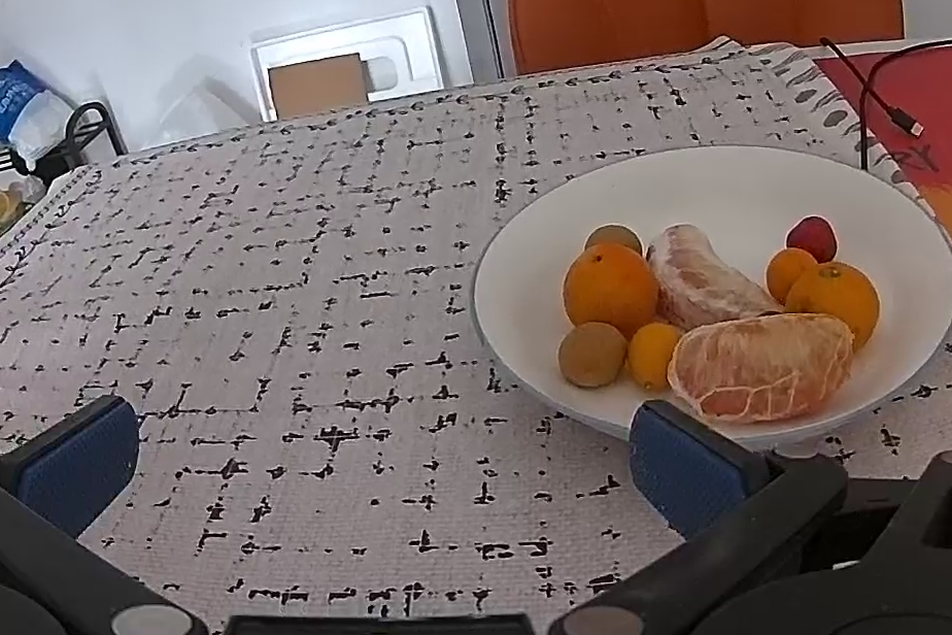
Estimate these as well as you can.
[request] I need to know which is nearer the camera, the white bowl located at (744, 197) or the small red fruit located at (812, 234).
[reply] The small red fruit.
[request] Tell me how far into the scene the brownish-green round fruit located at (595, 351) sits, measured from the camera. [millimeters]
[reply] Roughly 285 millimeters.
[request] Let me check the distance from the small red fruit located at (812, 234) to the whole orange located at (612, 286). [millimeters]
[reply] Roughly 100 millimeters.
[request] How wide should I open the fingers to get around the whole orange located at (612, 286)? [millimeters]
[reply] Roughly 40 millimeters.
